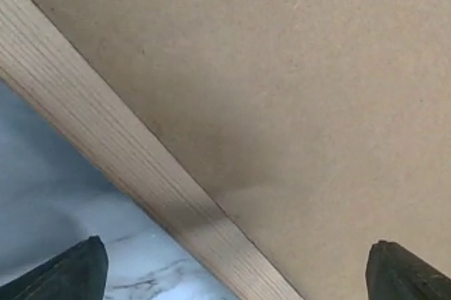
Input: State which way the plain brown backing board at (426, 45) must move sideways for it to be horizontally centred in the photo.
Output: Left.
Input: Does a forward move of 10 centimeters leave the gripper's fingertips short of the plain brown backing board at (426, 45)?
Output: No.
